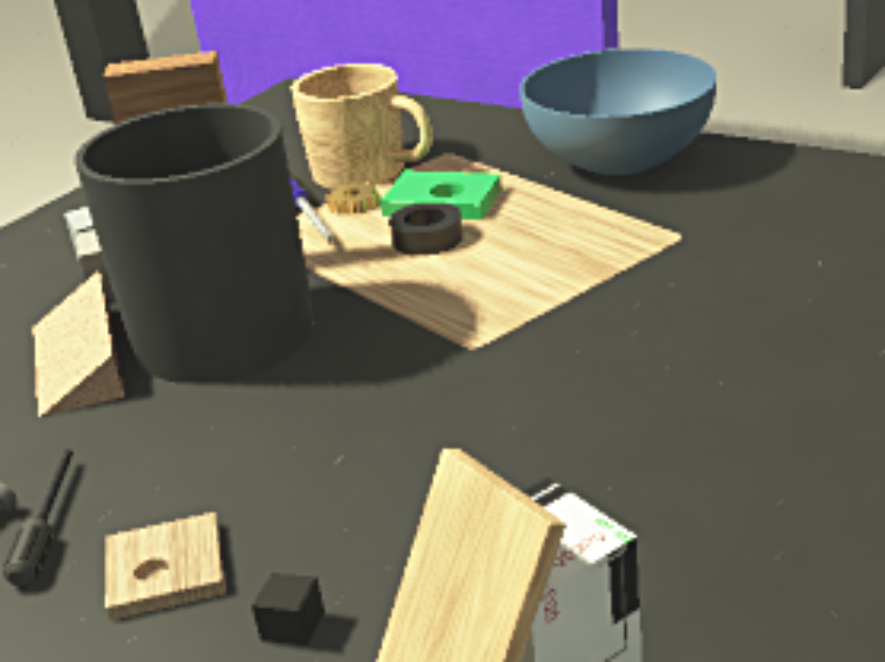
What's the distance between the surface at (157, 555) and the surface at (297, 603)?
4.2 inches
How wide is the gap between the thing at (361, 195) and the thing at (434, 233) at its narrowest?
2.1 inches
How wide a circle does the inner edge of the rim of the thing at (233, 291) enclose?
4.7 inches
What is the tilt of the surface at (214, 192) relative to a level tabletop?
90°
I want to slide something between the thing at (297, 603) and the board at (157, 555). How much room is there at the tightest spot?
1.3 inches
